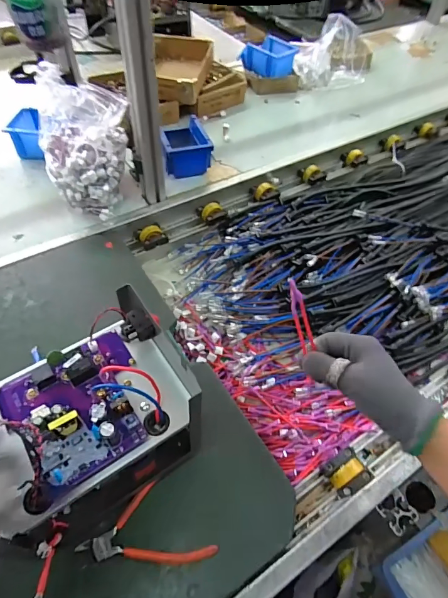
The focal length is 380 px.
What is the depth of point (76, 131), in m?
0.639
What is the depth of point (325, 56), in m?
1.039
